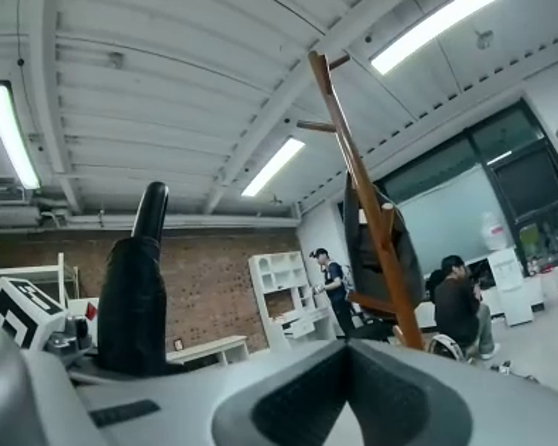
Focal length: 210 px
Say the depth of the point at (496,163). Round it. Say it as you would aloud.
One hundred fifty-two centimetres

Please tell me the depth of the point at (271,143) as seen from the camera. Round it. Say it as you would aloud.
Two hundred thirty-one centimetres

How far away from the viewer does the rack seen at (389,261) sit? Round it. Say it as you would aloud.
Twenty-nine centimetres

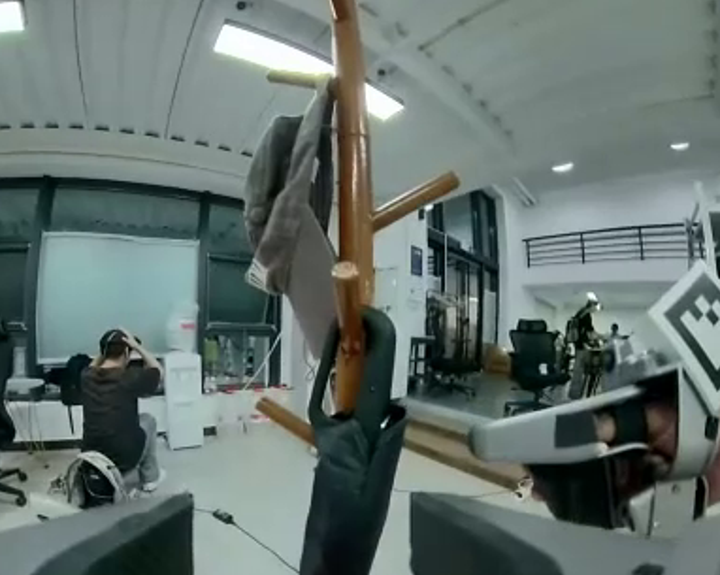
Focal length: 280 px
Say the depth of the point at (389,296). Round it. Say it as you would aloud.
Three hundred six centimetres

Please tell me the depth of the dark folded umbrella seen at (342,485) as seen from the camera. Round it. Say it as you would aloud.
Sixteen centimetres

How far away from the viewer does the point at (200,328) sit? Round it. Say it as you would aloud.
Two hundred thirty centimetres

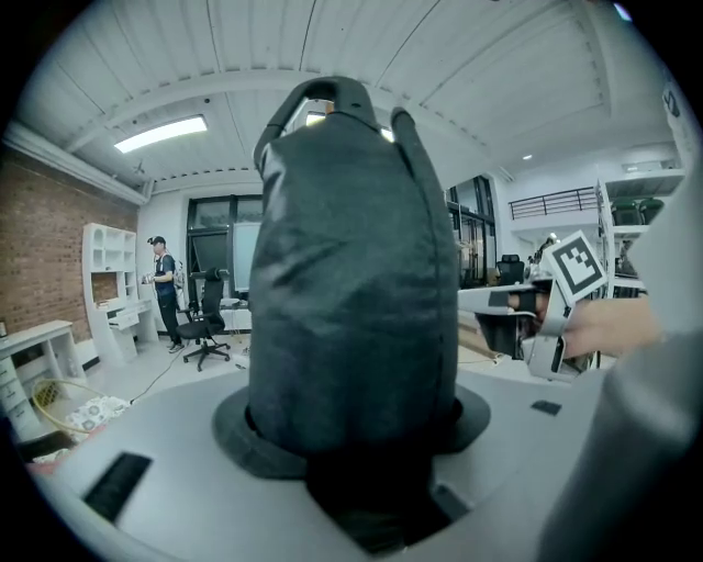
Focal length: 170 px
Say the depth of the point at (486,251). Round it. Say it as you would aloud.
Four hundred forty-two centimetres

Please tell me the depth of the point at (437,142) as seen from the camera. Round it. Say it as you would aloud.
One hundred forty-nine centimetres

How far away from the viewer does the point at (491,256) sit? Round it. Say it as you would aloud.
Four hundred fifty-six centimetres

